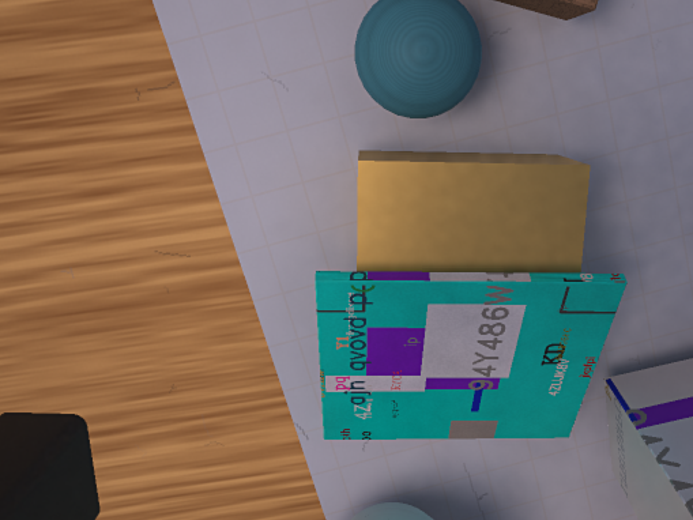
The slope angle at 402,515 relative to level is 72°.
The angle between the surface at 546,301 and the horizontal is 28°.
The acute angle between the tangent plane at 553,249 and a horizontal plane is 0°.
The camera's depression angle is 76°.
